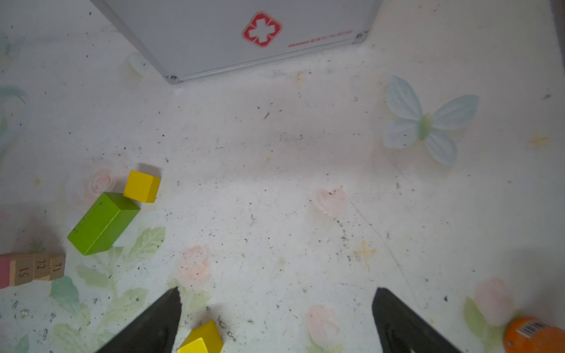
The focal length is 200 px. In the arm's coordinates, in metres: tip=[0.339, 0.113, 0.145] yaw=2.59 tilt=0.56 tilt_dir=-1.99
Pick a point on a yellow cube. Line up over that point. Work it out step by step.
Yellow cube: pixel (142, 186)
Where the gripper would land: (284, 244)
Gap right in the image ≈ -0.165 m
Gap up in the image ≈ 0.063 m
Image right, in the arm's axes = (cos(yaw), sin(yaw)) = (cos(2.59), sin(2.59)) = (-0.852, 0.524)
Image up, in the arm's axes = (-sin(yaw), cos(yaw)) = (-0.524, -0.852)
Move = gap right × image right + gap up × image up = -0.165 × (-0.852, 0.524) + 0.063 × (-0.524, -0.852) = (0.108, -0.140) m
Target = tip + move = (0.339, 0.113) + (0.108, -0.140) = (0.447, -0.027) m
Distance to move = √(0.108² + (-0.140)²) = 0.177 m
Lined up before the move (within 0.02 m)? 0.177 ≥ 0.02, so no
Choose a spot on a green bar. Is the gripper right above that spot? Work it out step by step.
Green bar: pixel (97, 231)
Where the gripper would land: (284, 244)
Gap right in the image ≈ -0.203 m
Gap up in the image ≈ 0.016 m
Image right, in the arm's axes = (cos(yaw), sin(yaw)) = (cos(2.59), sin(2.59)) = (-0.852, 0.524)
Image up, in the arm's axes = (-sin(yaw), cos(yaw)) = (-0.524, -0.852)
Move = gap right × image right + gap up × image up = -0.203 × (-0.852, 0.524) + 0.016 × (-0.524, -0.852) = (0.165, -0.120) m
Target = tip + move = (0.339, 0.113) + (0.165, -0.120) = (0.504, -0.007) m
Distance to move = √(0.165² + (-0.120)²) = 0.204 m
Lined up (within 0.02 m)? 0.204 ≥ 0.02, so no
